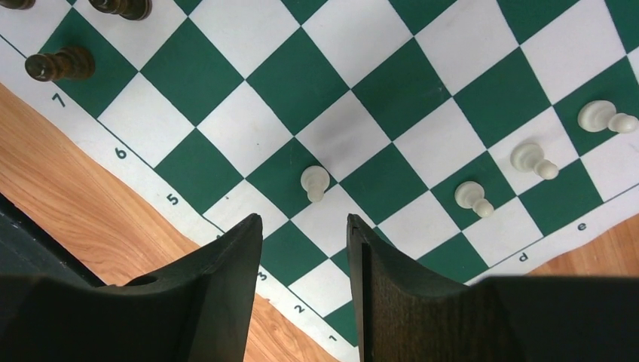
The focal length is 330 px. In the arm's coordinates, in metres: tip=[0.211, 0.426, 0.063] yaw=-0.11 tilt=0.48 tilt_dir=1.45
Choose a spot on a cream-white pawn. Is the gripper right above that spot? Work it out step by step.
Cream-white pawn: at (316, 179)
Where the gripper would land: (305, 199)
Gap right in the image: about 0.005 m
Gap up in the image: about 0.009 m
Image right, in the arm's axes = (cos(yaw), sin(yaw)) = (cos(-0.11), sin(-0.11)) = (0.994, -0.110)
Image up, in the arm's axes = (-sin(yaw), cos(yaw)) = (0.110, 0.994)
Move = gap right * image right + gap up * image up = 0.005 * (0.994, -0.110) + 0.009 * (0.110, 0.994) = (0.006, 0.008) m
New position = tip + move = (0.211, 0.426) + (0.006, 0.008) = (0.217, 0.434) m
Distance to move = sqrt(0.006^2 + 0.008^2) = 0.010 m
Lined up (within 0.02 m)? 0.010 < 0.02, so yes
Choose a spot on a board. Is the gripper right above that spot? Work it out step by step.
Board: at (391, 90)
Where the gripper would land: (305, 199)
Gap right in the image: about 0.042 m
Gap up in the image: about 0.054 m
Image right, in the arm's axes = (cos(yaw), sin(yaw)) = (cos(-0.11), sin(-0.11)) = (0.994, -0.110)
Image up, in the arm's axes = (-sin(yaw), cos(yaw)) = (0.110, 0.994)
Move = gap right * image right + gap up * image up = 0.042 * (0.994, -0.110) + 0.054 * (0.110, 0.994) = (0.048, 0.049) m
New position = tip + move = (0.211, 0.426) + (0.048, 0.049) = (0.259, 0.475) m
Distance to move = sqrt(0.048^2 + 0.049^2) = 0.069 m
Lined up (within 0.02 m)? 0.069 >= 0.02, so no
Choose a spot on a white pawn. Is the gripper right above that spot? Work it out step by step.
White pawn: at (469, 192)
Where the gripper would land: (305, 199)
Gap right in the image: about 0.091 m
Gap up in the image: about 0.000 m
Image right, in the arm's axes = (cos(yaw), sin(yaw)) = (cos(-0.11), sin(-0.11)) = (0.994, -0.110)
Image up, in the arm's axes = (-sin(yaw), cos(yaw)) = (0.110, 0.994)
Move = gap right * image right + gap up * image up = 0.091 * (0.994, -0.110) + 0.000 * (0.110, 0.994) = (0.090, -0.010) m
New position = tip + move = (0.211, 0.426) + (0.090, -0.010) = (0.301, 0.416) m
Distance to move = sqrt(0.090^2 + (-0.010)^2) = 0.091 m
Lined up (within 0.02 m)? 0.091 >= 0.02, so no
